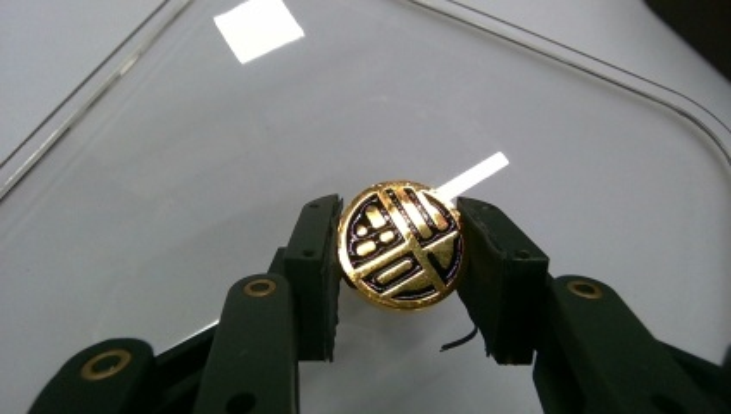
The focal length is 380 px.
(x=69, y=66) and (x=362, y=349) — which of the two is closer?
(x=362, y=349)

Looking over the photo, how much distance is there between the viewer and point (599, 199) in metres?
0.148

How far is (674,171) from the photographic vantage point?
0.514 feet

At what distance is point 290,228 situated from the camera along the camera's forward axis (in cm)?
13.0

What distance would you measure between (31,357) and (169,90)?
0.326 ft

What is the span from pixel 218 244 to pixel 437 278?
3.01 inches

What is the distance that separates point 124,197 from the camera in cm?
12.8

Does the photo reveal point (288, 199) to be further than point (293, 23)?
No

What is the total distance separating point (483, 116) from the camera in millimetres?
157

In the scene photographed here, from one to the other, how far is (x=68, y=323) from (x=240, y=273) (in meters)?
0.052

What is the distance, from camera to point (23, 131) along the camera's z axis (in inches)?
5.32

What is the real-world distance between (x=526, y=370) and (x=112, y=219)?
0.480 ft

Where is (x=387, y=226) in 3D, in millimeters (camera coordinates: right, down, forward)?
(5, 5, 92)

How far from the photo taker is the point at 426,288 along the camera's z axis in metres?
0.087

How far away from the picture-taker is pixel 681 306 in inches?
5.31

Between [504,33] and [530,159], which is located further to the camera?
[504,33]

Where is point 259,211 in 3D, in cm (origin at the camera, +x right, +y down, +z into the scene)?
(-3.7, 0.1, 13.1)
